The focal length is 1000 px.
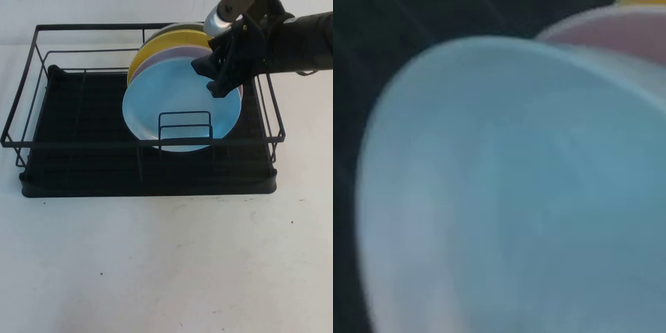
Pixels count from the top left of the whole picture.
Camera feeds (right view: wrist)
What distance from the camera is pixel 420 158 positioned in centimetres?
22.8

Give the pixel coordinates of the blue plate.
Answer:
(582, 285)

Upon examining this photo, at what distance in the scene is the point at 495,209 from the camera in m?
0.224

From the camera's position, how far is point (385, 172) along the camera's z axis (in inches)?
9.17

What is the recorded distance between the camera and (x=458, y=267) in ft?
0.795

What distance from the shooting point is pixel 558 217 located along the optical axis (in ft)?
0.685

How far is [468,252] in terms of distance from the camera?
238 mm

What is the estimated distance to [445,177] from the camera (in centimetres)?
22.9
